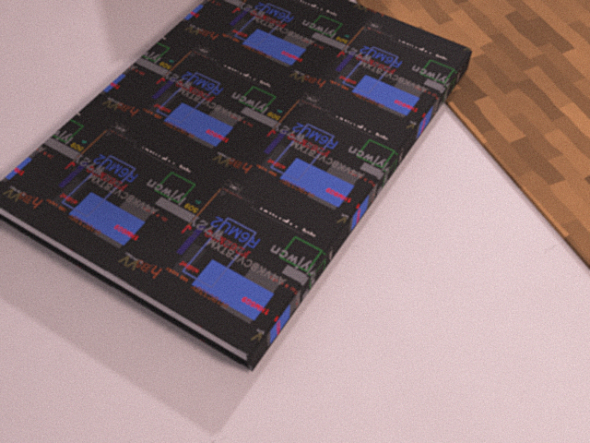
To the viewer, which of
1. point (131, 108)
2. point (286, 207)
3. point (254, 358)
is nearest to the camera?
point (254, 358)

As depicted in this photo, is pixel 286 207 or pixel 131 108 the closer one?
pixel 286 207

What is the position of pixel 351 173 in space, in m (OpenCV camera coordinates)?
(0.022, -0.019, 0.283)

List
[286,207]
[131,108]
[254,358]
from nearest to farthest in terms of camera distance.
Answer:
[254,358] < [286,207] < [131,108]

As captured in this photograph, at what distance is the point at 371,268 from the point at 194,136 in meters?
0.09

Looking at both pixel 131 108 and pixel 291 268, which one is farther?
pixel 131 108

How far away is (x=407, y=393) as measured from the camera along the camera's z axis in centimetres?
24.5

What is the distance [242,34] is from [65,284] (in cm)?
14.1

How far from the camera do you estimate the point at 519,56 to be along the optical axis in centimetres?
34.3

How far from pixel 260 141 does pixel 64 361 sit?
113 millimetres

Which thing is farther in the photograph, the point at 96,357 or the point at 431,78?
the point at 431,78

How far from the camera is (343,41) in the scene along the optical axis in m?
0.33

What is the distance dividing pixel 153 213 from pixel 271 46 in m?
0.10

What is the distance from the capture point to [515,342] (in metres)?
0.26

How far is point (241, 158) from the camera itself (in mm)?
287

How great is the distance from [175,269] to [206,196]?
0.03 metres

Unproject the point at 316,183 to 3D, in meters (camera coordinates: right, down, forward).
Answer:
(0.008, -0.015, 0.280)

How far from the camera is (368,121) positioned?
0.985ft

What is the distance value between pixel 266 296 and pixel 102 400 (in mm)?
65

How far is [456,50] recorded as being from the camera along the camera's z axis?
1.073 ft

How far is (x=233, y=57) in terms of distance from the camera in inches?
12.69

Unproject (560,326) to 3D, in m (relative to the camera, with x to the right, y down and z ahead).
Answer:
(0.096, 0.038, 0.261)

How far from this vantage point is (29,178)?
0.28m
